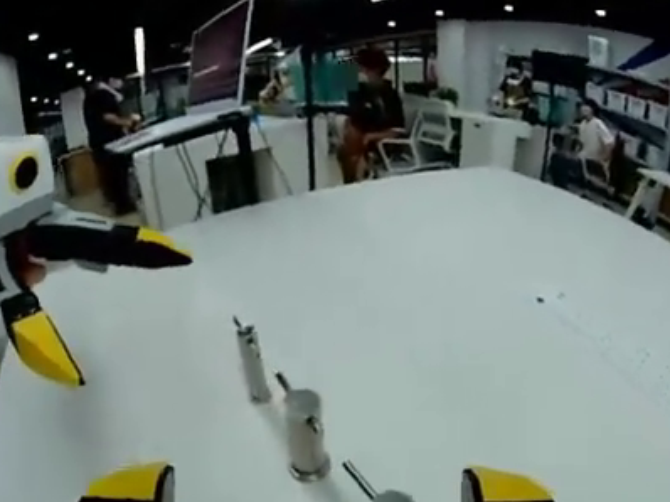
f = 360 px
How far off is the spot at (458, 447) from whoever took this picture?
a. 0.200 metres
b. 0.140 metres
a
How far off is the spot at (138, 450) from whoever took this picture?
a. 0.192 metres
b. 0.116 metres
a
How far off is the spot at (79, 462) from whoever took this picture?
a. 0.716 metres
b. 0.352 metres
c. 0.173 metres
c
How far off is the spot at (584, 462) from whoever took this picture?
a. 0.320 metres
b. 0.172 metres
b
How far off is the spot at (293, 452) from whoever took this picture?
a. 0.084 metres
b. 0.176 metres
b
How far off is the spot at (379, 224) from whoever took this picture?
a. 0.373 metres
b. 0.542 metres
b
